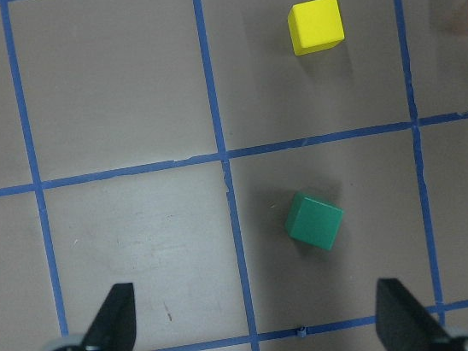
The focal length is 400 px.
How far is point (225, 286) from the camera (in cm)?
50.6
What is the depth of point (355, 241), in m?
0.501
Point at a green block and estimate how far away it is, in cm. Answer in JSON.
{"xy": [316, 220], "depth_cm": 44.8}
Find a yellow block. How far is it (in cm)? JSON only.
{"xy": [316, 24], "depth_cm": 44.0}
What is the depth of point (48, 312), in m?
0.511
